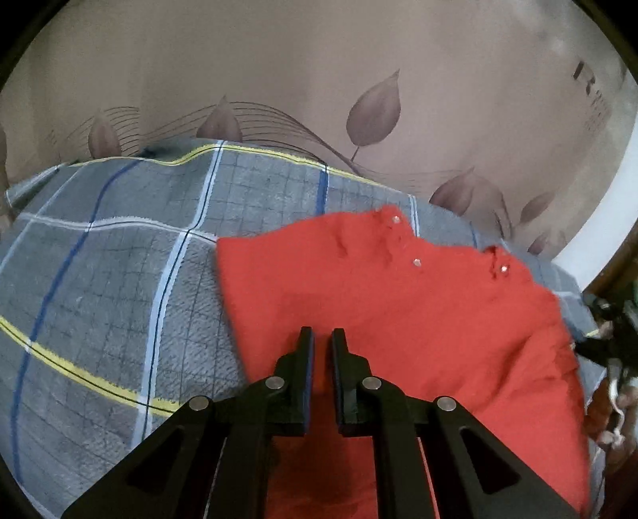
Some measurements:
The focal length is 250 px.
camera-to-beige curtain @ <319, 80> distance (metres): 0.173
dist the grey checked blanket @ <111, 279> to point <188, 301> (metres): 0.062
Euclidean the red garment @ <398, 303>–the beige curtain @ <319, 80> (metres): 0.201
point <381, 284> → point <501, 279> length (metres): 0.185
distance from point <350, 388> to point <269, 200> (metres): 0.161
